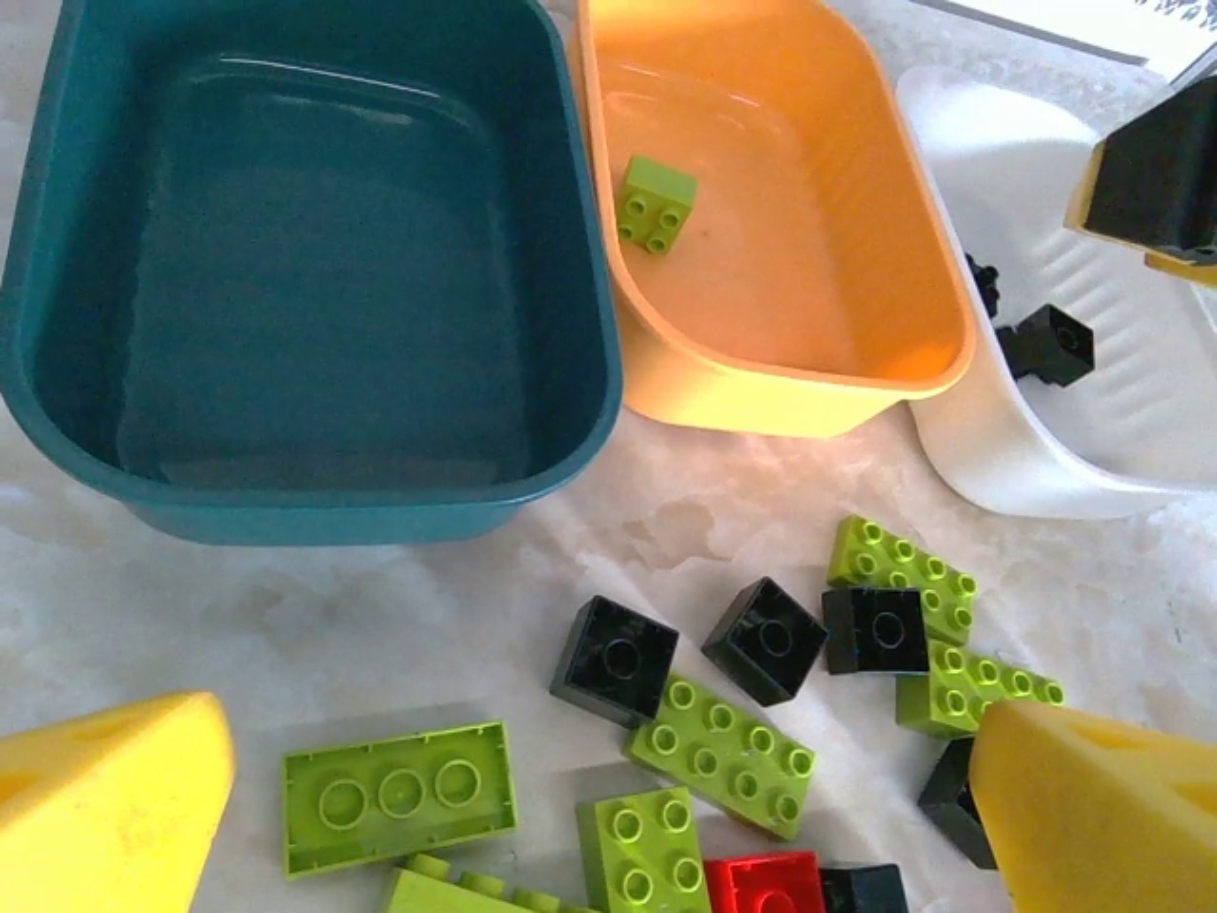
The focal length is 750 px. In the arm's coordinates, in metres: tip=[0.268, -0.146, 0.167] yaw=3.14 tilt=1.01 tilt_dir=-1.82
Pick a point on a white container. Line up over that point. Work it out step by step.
White container: pixel (1122, 442)
Where the gripper would land: (419, 812)
Error right in the picture ≈ 0.352 m
Error up in the picture ≈ 0.190 m
Picture right, in the arm's axes = (cos(yaw), sin(yaw)) = (cos(3.14), sin(3.14)) = (-1.000, 0.002)
Picture up, in the arm's axes = (-sin(yaw), cos(yaw)) = (-0.002, -1.000)
Move = error right × picture right + error up × picture up = 0.352 × (-1.000, 0.002) + 0.190 × (-0.002, -1.000) = (-0.352, -0.189) m
Target = tip + move = (0.268, -0.146) + (-0.352, -0.189) = (-0.084, -0.335) m
Length of the move = √((-0.352)² + (-0.189)²) = 0.400 m
Lined up before the move (within 0.02 m)? 0.400 ≥ 0.02, so no
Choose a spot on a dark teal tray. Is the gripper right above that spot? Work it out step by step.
Dark teal tray: pixel (307, 303)
Where the gripper would land: (419, 812)
Error right in the picture ≈ -0.061 m
Error up in the picture ≈ 0.172 m
Picture right, in the arm's axes = (cos(yaw), sin(yaw)) = (cos(3.14), sin(3.14)) = (-1.000, 0.002)
Picture up, in the arm's axes = (-sin(yaw), cos(yaw)) = (-0.002, -1.000)
Move = error right × picture right + error up × picture up = -0.061 × (-1.000, 0.002) + 0.172 × (-0.002, -1.000) = (0.061, -0.172) m
Target = tip + move = (0.268, -0.146) + (0.061, -0.172) = (0.329, -0.318) m
Length of the move = √(0.061² + (-0.172)²) = 0.182 m
Lined up (within 0.02 m)? 0.182 ≥ 0.02, so no
